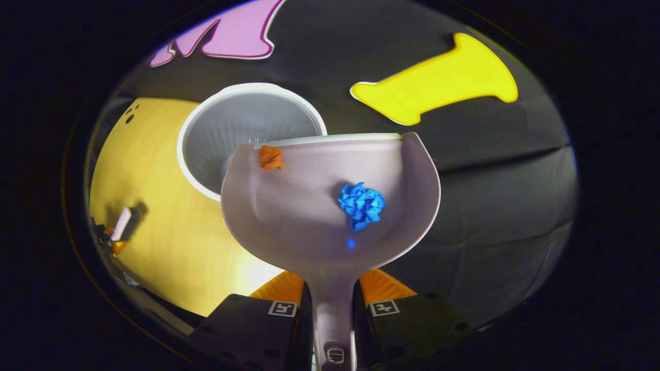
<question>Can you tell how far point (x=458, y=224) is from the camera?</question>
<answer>409 mm.</answer>
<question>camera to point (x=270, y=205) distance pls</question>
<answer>175 mm.</answer>
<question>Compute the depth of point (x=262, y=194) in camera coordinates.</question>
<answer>180 mm.</answer>
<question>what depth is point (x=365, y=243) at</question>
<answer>154 mm.</answer>
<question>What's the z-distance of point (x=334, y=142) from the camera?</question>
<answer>181 mm.</answer>
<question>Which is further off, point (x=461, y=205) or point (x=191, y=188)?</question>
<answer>Point (x=461, y=205).</answer>
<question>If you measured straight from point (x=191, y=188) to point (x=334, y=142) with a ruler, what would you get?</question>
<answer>391 mm.</answer>
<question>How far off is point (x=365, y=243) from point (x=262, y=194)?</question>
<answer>129 mm.</answer>
